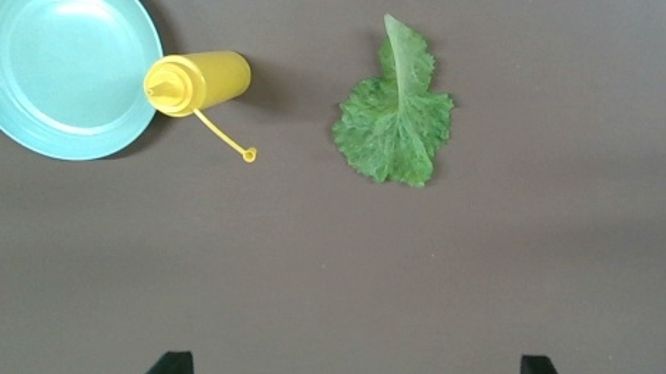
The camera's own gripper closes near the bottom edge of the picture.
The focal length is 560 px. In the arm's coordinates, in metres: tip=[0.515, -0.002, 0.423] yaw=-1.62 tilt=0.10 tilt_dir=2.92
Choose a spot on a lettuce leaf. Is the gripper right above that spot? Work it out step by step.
Lettuce leaf: pixel (390, 131)
Going straight down, the gripper lands at: (391, 137)
Gap right in the picture ≈ -0.001 m
Gap up in the picture ≈ 0.007 m
Picture right, in the arm's axes = (cos(yaw), sin(yaw)) = (cos(-1.62), sin(-1.62)) = (-0.049, -0.999)
Picture up, in the arm's axes = (-sin(yaw), cos(yaw)) = (0.999, -0.049)
Move = gap right × picture right + gap up × picture up = -0.001 × (-0.049, -0.999) + 0.007 × (0.999, -0.049) = (0.007, 0.001) m
Goal = tip + move = (0.515, -0.002) + (0.007, 0.001) = (0.522, -0.001) m
Distance to move = √(0.007² + 0.001²) = 0.007 m
Lined up (within 0.02 m)? 0.007 < 0.02, so yes
